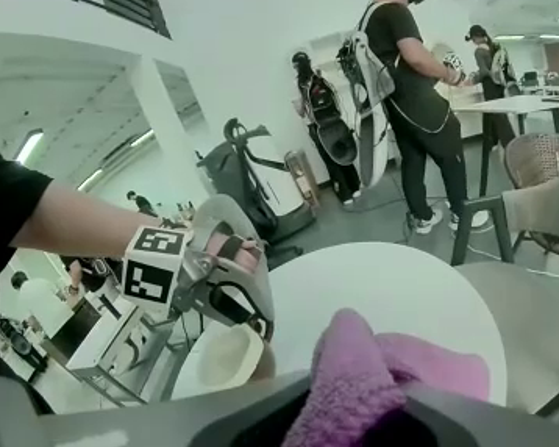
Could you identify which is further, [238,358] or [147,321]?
[147,321]

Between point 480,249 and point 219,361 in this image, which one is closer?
point 219,361

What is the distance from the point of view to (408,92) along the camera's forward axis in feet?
3.524

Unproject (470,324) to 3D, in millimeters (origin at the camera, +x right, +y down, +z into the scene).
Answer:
(214, 113, 195)

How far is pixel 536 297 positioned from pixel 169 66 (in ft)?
13.103

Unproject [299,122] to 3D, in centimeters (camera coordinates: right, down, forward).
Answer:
(22.4, -136.8, 315.5)

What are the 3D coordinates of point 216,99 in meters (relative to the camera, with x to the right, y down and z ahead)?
(-0.929, -1.725, 3.256)

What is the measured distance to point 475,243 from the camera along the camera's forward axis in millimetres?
1190

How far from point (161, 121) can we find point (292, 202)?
5.707ft

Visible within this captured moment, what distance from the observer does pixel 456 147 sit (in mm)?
1103

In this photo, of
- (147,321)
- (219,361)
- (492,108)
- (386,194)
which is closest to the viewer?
(219,361)

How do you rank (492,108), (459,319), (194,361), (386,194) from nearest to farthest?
(459,319)
(194,361)
(492,108)
(386,194)

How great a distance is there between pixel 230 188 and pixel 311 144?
154.2 cm

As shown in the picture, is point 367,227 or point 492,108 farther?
point 367,227

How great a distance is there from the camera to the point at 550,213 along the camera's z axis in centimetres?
33.9

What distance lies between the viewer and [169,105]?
2599mm

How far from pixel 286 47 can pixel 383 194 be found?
2.278 metres

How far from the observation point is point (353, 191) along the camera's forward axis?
102.95 inches

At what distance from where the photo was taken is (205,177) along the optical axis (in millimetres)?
2836

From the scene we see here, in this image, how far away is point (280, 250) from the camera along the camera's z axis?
214.5 centimetres

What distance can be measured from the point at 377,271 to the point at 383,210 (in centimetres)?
193.2

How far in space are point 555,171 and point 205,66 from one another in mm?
3853

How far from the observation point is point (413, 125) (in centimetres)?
115.2
